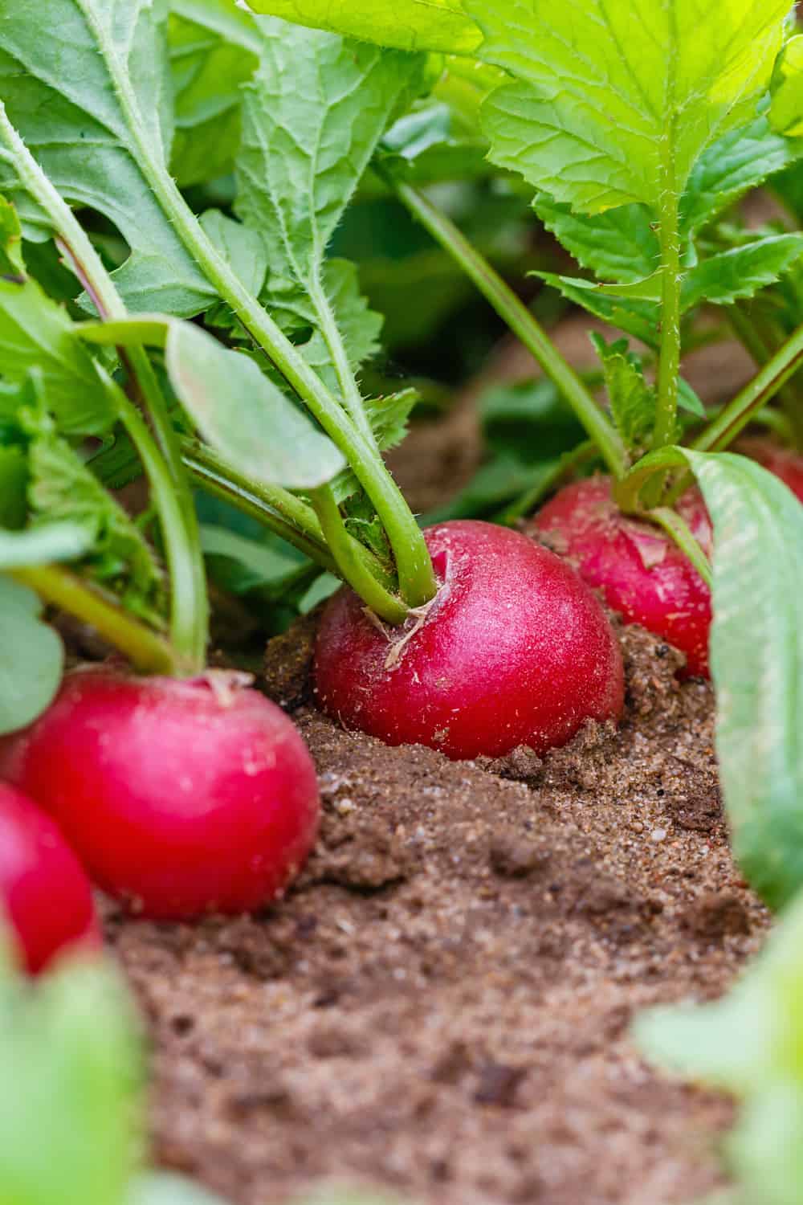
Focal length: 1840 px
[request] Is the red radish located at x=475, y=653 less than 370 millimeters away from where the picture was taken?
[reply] Yep
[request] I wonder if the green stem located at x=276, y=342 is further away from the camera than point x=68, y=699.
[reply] Yep
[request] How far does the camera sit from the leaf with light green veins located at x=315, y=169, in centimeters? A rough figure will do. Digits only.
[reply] 22
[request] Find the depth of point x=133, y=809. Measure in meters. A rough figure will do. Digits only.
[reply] 0.16
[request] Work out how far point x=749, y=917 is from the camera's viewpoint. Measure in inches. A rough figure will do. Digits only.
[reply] 7
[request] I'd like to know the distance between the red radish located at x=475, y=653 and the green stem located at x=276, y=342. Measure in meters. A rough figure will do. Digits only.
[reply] 0.04
